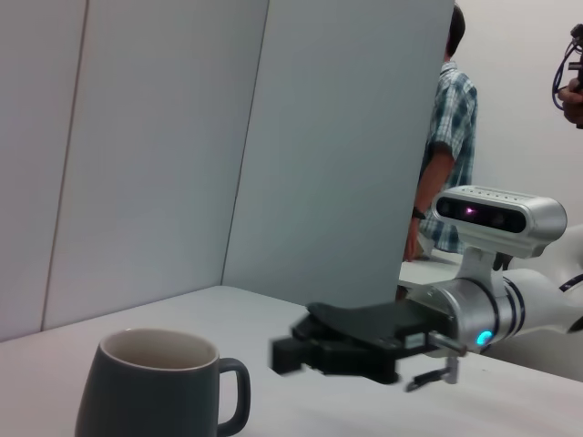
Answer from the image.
How far does the camera sit from the spot at x=155, y=67? [inches]
27.3
how far apart the spot at x=344, y=209 and the spot at x=305, y=182
[inches]
3.9
Which lies at a shorter distance from the camera: the spot at x=305, y=182 or the spot at x=209, y=44?
spot at x=209, y=44
Does the spot at x=344, y=209 lie beyond 81 inches of the camera? Return a boolean.
False
I want the one farther from the camera, the spot at x=174, y=275 or the spot at x=336, y=73.
spot at x=336, y=73
So how far is the spot at x=336, y=73 from the spot at x=209, y=44? [inches]
11.6
From this vantage point, how far off is the spot at x=404, y=234? [inches]
44.2
